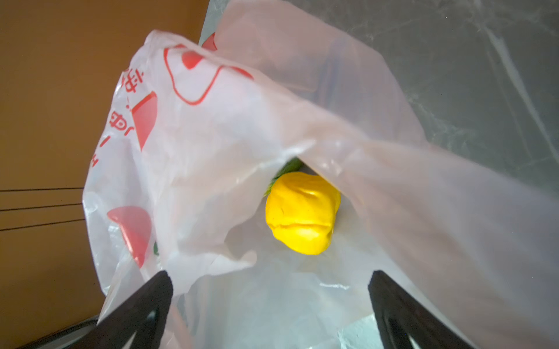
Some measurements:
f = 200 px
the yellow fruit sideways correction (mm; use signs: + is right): 25
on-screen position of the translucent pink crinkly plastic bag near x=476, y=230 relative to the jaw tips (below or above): above
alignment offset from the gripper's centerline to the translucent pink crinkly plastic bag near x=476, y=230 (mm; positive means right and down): [158, 20]
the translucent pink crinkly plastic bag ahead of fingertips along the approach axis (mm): 56
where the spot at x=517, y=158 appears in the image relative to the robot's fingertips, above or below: above
